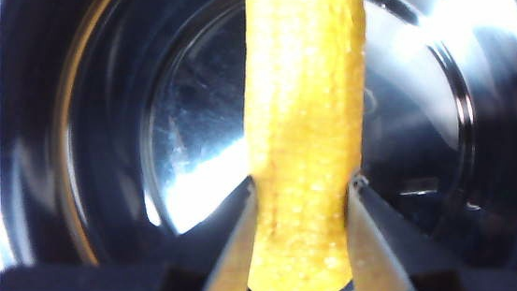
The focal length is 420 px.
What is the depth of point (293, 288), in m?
0.13
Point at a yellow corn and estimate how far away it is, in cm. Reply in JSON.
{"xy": [304, 70], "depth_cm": 12.4}
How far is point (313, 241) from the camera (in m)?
0.13
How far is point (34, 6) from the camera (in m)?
0.12
